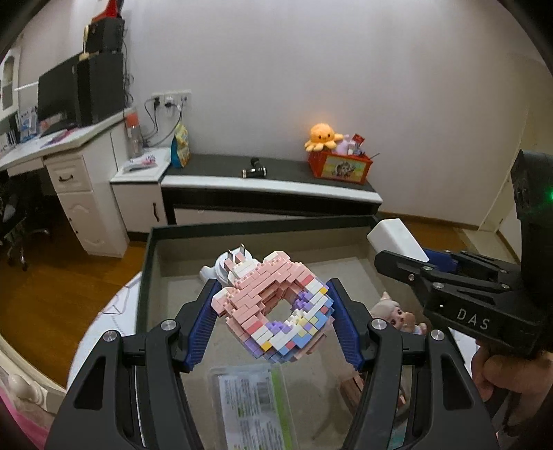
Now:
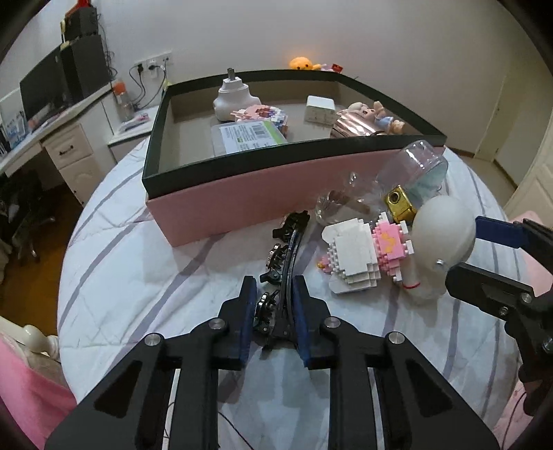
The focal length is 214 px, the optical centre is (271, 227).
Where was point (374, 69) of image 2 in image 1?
[395, 142]
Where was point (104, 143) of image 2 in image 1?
[106, 178]
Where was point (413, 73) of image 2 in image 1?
[432, 147]
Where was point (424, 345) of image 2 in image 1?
out of view
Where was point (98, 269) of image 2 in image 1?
out of view
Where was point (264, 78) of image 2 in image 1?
[282, 226]
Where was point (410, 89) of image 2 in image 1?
[426, 164]
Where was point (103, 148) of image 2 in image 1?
[104, 184]
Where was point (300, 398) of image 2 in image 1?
out of view
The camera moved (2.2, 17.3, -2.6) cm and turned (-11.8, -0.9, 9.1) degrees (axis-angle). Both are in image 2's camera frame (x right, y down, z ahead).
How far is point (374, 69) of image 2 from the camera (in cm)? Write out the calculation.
Same point in image 1: (395, 142)
Lens distortion: too large to triangulate
Estimated depth ≈ 108.1 cm
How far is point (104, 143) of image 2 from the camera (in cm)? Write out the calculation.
Same point in image 1: (106, 178)
Lens distortion: too large to triangulate
Estimated depth ≈ 79.1 cm
